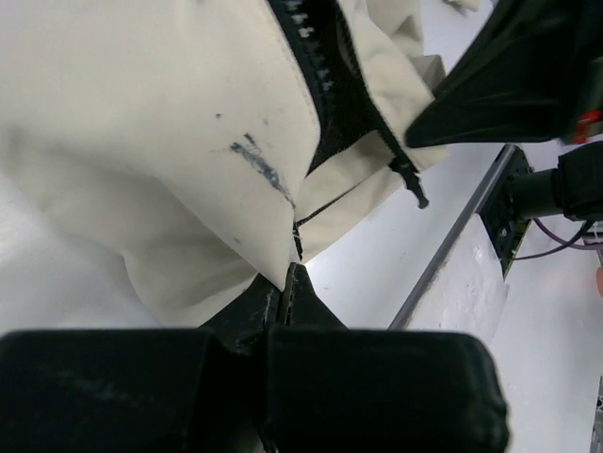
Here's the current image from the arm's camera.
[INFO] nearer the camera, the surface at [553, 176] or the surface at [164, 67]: surface at [164, 67]
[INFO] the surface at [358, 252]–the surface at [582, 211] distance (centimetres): 31.4
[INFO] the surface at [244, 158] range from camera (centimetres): 11.5
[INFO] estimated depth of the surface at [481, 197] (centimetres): 48.2
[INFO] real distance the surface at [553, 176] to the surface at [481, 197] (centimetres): 9.3
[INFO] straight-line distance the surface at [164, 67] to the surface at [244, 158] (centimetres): 3.6
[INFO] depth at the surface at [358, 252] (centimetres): 32.2
